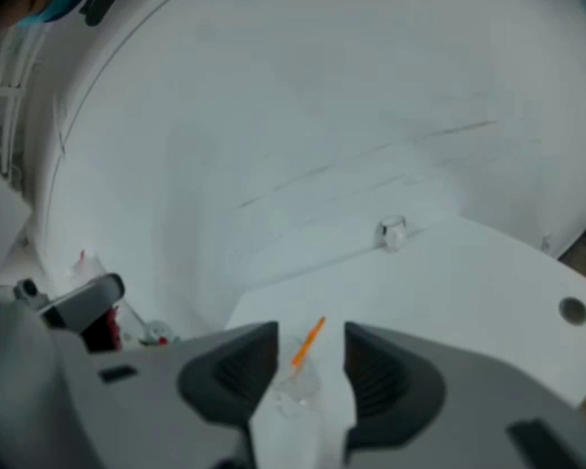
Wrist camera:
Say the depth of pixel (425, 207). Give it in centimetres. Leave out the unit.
47.5
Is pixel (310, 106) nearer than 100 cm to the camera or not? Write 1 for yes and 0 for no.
1
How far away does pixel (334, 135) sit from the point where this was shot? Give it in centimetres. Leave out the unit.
45.9
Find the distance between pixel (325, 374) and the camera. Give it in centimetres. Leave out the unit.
28.1
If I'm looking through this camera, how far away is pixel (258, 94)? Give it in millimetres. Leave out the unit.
446
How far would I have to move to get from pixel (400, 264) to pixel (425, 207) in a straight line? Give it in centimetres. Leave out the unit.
22.4
